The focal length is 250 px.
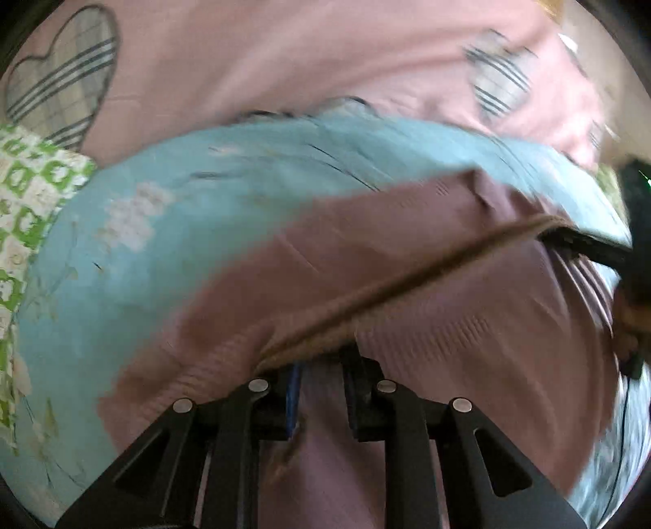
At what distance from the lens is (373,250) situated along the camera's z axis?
0.144 metres

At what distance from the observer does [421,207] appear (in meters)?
0.167

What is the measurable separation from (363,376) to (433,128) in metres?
0.280

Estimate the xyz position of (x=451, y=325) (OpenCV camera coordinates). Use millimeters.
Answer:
(73, 30, 125)

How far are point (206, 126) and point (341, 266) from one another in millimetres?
217

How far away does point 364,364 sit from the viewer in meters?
0.090

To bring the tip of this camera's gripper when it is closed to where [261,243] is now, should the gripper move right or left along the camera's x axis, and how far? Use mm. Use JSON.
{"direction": "left", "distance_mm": 38}

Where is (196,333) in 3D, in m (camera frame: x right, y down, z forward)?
(-0.068, 0.033, 0.123)

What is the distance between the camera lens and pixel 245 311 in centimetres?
12.8

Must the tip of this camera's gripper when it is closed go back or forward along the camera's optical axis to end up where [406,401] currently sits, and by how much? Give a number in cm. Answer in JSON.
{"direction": "back", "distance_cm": 6.2}

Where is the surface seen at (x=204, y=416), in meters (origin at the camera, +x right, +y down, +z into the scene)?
(-0.038, 0.047, 0.067)

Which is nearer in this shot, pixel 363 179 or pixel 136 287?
pixel 136 287

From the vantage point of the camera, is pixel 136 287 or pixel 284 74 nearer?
pixel 136 287

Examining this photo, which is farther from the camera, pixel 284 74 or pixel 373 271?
pixel 284 74

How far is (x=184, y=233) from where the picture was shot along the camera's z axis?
15.6 centimetres

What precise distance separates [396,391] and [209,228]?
150mm

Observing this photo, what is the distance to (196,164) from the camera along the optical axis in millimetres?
180

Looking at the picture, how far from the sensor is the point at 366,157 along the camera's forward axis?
199mm

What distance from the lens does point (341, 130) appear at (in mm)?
211

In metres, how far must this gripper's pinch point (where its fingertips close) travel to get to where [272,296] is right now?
0.034

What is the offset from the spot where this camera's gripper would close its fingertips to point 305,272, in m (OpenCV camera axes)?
(-0.008, -0.035, 0.008)

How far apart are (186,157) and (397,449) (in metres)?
0.240

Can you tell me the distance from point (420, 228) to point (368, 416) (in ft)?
0.411

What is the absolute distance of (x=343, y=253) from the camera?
143 millimetres

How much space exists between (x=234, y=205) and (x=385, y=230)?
10.6cm
